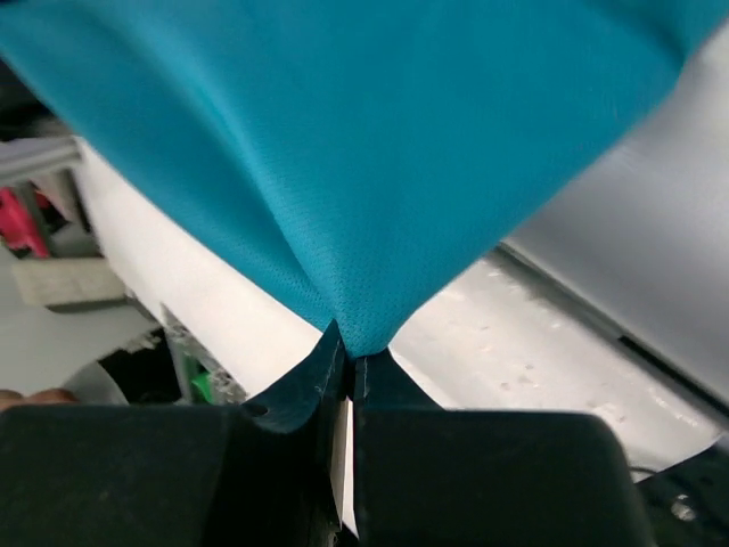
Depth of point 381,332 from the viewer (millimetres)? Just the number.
122
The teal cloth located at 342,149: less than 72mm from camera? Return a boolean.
False
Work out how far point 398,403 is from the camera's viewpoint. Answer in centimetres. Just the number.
8
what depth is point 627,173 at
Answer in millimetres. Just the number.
192
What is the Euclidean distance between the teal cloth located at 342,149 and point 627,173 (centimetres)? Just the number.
13
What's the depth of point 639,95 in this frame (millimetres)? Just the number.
151
